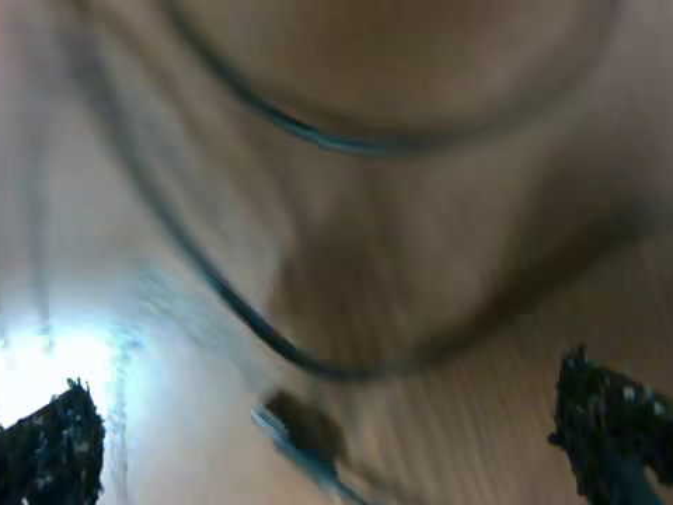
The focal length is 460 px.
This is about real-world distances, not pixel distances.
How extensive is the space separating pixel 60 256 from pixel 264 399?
0.087 meters

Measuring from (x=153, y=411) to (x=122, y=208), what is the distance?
0.238ft

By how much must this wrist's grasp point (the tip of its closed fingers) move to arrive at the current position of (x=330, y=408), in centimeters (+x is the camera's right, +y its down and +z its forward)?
(0.3, 2.2, 6.8)

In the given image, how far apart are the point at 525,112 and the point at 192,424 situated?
16.3 centimetres

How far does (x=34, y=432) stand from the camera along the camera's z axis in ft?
0.237

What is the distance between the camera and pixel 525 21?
6.50 inches

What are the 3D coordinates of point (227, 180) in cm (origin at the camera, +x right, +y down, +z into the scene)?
(-3.8, -2.5, 15.7)

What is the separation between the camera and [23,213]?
0.152 m

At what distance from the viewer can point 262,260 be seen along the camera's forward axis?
15.9 cm

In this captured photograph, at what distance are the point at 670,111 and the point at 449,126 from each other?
83mm

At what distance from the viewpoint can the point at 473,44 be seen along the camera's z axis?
0.164m

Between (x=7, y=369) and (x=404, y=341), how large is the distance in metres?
0.140

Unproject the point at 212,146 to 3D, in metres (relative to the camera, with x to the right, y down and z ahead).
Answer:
(-0.043, -0.037, 0.157)

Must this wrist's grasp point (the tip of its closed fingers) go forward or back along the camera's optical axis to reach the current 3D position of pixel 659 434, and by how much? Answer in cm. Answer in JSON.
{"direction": "back", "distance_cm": 2.6}

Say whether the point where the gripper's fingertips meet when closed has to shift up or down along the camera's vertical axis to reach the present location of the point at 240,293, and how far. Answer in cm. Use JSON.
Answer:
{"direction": "up", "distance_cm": 2.0}

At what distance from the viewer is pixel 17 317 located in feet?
0.500

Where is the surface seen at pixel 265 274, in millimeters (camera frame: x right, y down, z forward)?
(-25, 8, 160)

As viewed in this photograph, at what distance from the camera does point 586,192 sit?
16.9 cm

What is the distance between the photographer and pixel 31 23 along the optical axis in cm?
15.0

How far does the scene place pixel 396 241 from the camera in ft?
0.536

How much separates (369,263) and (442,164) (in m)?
0.044

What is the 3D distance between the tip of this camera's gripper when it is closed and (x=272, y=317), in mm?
69
